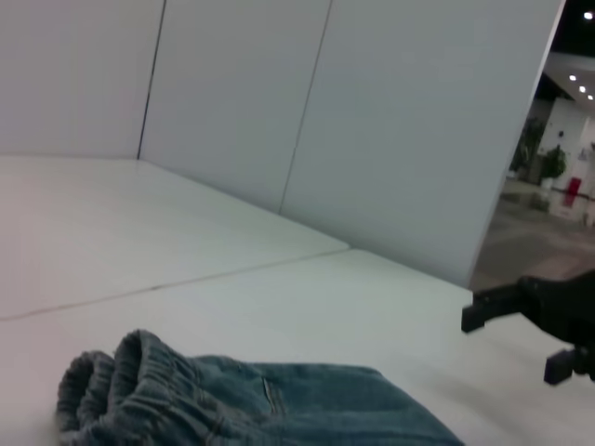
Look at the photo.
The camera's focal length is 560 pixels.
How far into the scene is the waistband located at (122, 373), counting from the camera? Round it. 35 cm
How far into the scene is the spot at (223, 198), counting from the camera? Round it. 116 cm
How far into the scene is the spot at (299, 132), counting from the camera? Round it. 111 cm
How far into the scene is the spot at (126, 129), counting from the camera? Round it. 128 cm
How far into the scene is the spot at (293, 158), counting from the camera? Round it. 113 cm
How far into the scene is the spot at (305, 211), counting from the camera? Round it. 112 cm
